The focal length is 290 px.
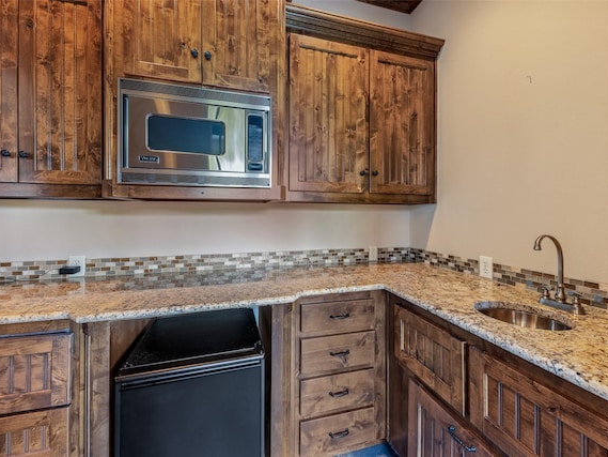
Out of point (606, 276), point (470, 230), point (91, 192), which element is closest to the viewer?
point (606, 276)

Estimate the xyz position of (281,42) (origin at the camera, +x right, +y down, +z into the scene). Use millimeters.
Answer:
(-123, -1003, 1584)

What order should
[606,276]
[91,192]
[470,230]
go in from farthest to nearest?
[470,230], [91,192], [606,276]

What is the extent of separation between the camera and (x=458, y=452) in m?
1.12

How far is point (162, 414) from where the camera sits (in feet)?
3.83

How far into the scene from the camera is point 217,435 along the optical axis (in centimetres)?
125

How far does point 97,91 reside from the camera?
143 cm

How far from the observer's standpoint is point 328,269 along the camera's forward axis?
2014 mm

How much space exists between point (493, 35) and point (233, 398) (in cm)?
228

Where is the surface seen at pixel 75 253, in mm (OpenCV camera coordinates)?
(-1347, 145, 1698)

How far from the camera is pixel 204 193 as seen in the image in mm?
1488

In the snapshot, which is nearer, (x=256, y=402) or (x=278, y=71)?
(x=256, y=402)

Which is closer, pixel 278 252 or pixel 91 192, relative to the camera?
pixel 91 192

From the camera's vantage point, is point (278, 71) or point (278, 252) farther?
point (278, 252)

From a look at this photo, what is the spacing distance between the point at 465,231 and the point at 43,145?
235 cm

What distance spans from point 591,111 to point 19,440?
2.55 m

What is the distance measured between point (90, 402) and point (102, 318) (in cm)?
36

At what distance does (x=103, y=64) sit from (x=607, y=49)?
7.09 ft

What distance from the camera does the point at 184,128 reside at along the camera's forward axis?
143 cm

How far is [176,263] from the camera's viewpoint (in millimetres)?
1871

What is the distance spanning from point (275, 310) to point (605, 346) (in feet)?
3.76

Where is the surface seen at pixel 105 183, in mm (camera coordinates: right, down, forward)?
(-948, -213, 1378)

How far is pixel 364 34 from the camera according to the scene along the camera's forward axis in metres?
1.86
